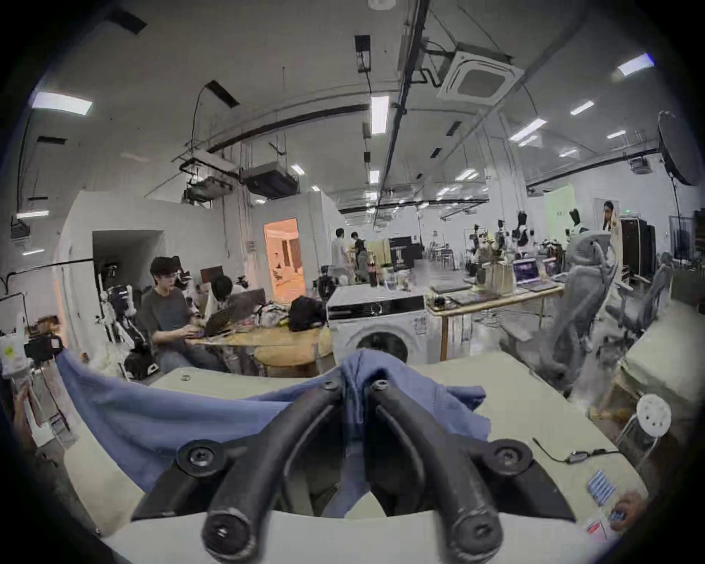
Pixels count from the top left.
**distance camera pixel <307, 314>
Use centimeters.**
117.8 centimeters

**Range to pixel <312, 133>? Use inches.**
215.7 inches

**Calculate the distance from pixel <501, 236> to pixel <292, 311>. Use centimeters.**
487.2 centimeters

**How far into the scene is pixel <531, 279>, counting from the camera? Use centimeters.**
129.8 centimeters

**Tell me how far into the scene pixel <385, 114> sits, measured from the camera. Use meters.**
2.704 meters

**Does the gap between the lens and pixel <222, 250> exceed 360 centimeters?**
yep

